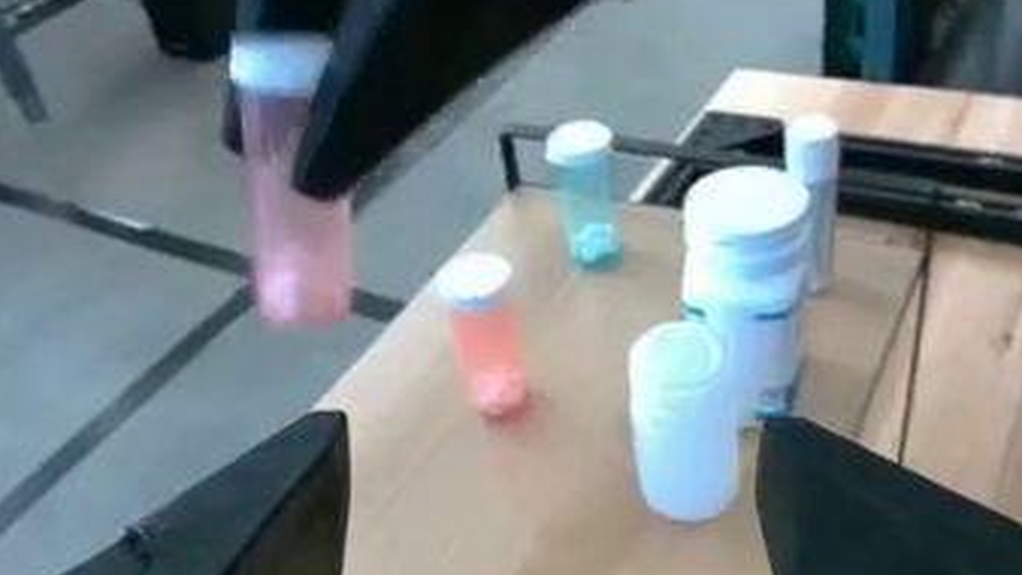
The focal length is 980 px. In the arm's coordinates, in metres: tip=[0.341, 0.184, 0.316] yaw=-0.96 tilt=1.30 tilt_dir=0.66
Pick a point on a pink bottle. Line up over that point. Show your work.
Pink bottle: pixel (300, 222)
Going straight down, the gripper lands: below the image
Offset right in the image ≈ -0.057 m
Offset up in the image ≈ 0.108 m
Image right, in the arm's axes = (cos(yaw), sin(yaw)) = (cos(-0.96), sin(-0.96)) = (0.574, -0.819)
Image up, in the arm's axes = (-sin(yaw), cos(yaw)) = (0.819, 0.574)
Move = offset right * image right + offset up * image up = -0.057 * (0.574, -0.819) + 0.108 * (0.819, 0.574) = (0.056, 0.109) m
Target = tip + move = (0.341, 0.184) + (0.056, 0.109) = (0.397, 0.293) m
Distance to move = sqrt(0.056^2 + 0.109^2) = 0.123 m
Lined up before the move (within 0.02 m)? 0.123 >= 0.02, so no
